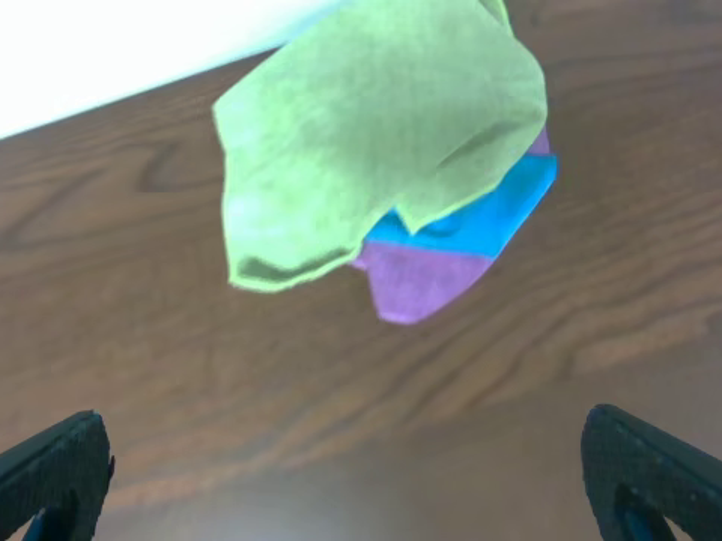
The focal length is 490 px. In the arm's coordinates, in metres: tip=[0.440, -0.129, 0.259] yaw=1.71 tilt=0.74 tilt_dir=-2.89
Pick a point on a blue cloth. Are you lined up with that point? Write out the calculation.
Blue cloth: at (476, 232)
Where the gripper would land, going straight down: (375, 430)
Error right in the picture: about 0.074 m
Error up in the picture: about 0.133 m
Picture right, in the arm's axes = (cos(yaw), sin(yaw)) = (cos(1.71), sin(1.71)) = (-0.139, 0.990)
Picture up, in the arm's axes = (-sin(yaw), cos(yaw)) = (-0.990, -0.139)
Move = error right * picture right + error up * picture up = 0.074 * (-0.139, 0.990) + 0.133 * (-0.990, -0.139) = (-0.142, 0.055) m
New position = tip + move = (0.440, -0.129) + (-0.142, 0.055) = (0.298, -0.074) m
Distance to move = sqrt((-0.142)^2 + 0.055^2) = 0.152 m
Lined up (within 0.02 m)? 0.152 >= 0.02, so no
